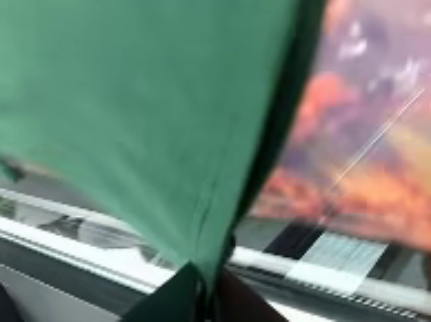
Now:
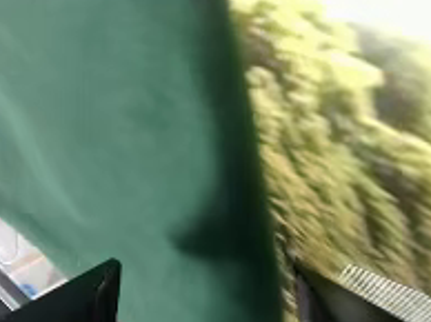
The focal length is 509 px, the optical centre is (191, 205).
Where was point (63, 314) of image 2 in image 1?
on the gripper
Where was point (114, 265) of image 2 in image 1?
on the gripper
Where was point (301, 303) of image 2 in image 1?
on the gripper
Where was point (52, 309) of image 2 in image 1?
on the gripper
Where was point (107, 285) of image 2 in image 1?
on the gripper
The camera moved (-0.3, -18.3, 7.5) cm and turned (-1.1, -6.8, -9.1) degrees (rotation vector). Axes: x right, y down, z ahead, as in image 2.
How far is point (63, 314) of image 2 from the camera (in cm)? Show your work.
In image 1: it moves with the camera, so can't triangulate
Estimated depth: about 12.2 cm
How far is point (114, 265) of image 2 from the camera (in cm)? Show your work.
In image 1: it moves with the camera, so can't triangulate
Estimated depth: about 15.9 cm
